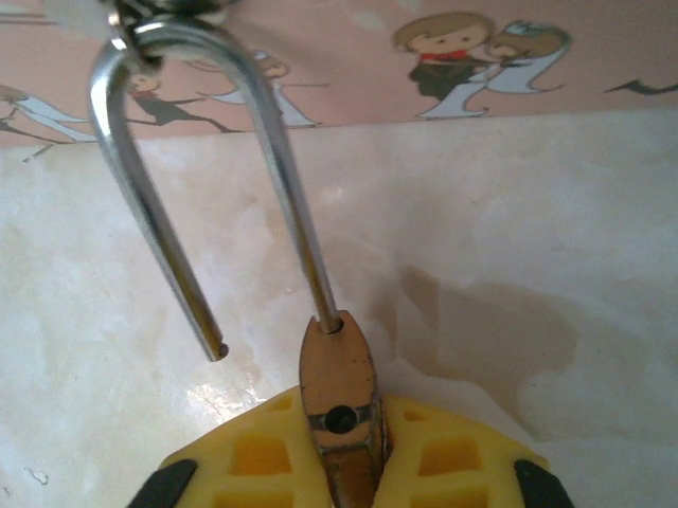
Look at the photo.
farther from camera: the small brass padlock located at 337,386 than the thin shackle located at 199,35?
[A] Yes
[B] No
A
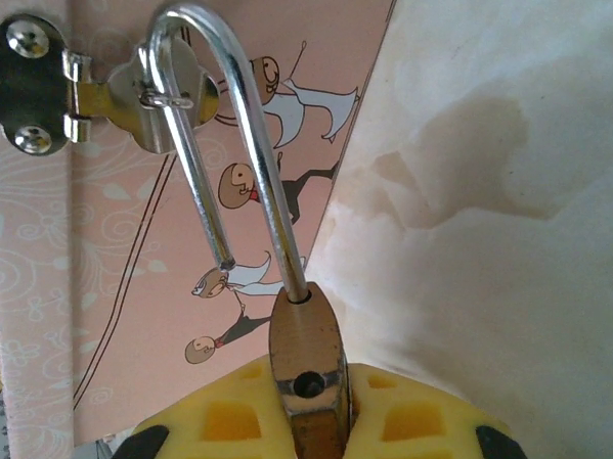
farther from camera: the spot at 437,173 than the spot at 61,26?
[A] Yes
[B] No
A
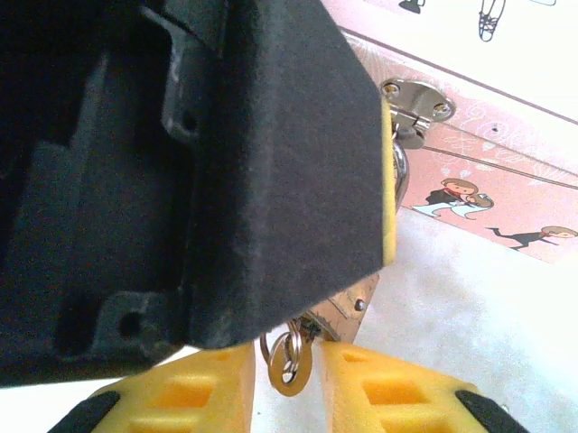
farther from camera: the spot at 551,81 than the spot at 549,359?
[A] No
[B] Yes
A
